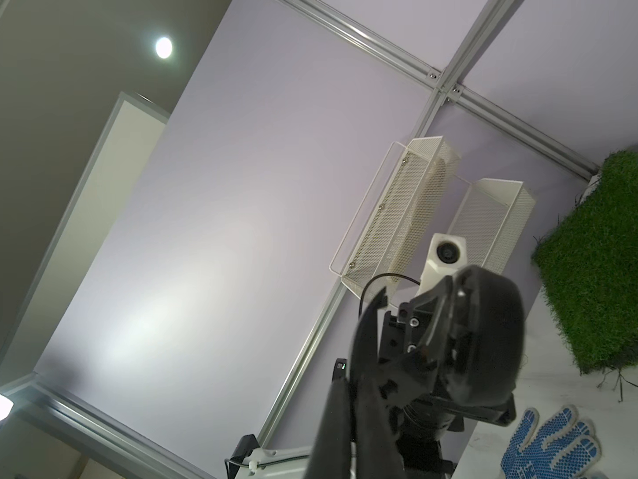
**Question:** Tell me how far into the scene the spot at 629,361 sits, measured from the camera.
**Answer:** 37.5 centimetres

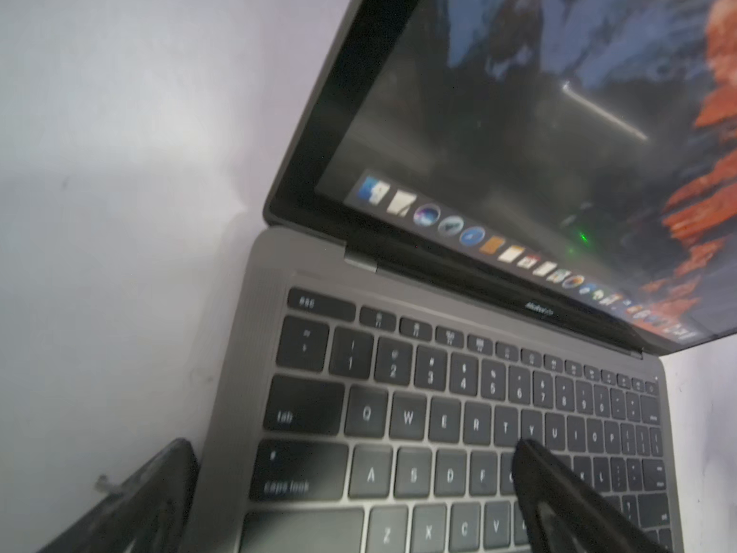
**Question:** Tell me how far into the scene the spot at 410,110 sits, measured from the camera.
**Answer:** 8.1 centimetres

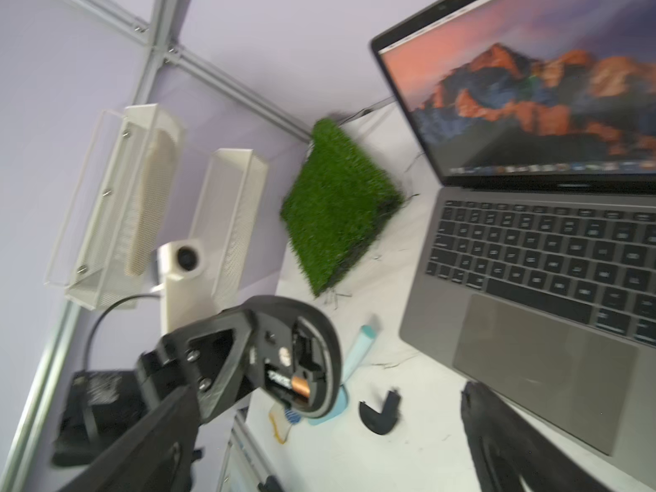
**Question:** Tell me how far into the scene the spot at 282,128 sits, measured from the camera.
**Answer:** 77.1 centimetres

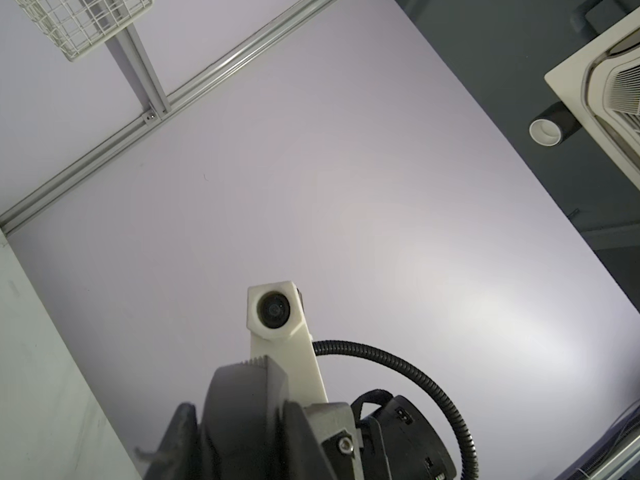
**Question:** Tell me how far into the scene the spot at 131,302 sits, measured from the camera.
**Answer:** 63.1 centimetres

